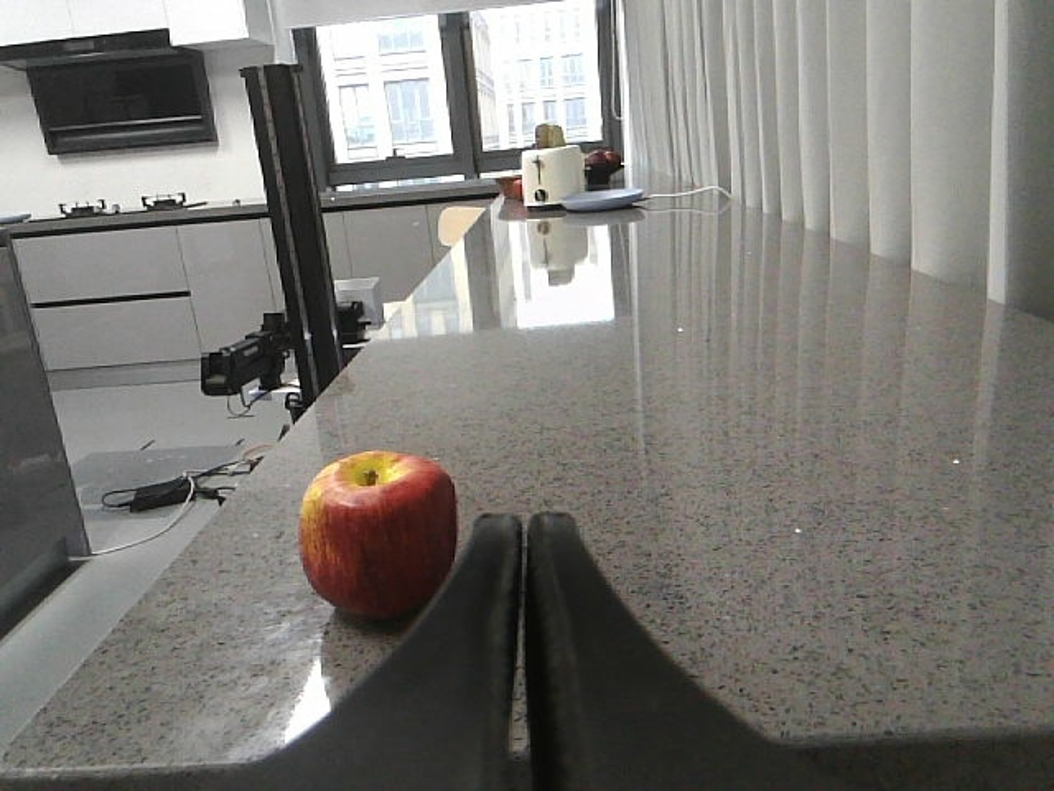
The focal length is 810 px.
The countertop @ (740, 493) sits 45.9 cm from the camera.
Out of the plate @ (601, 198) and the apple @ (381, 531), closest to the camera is the apple.
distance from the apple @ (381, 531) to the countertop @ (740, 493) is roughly 21.6 cm
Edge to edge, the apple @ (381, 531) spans 6.9 cm.
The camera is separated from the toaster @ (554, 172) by 226.3 cm.
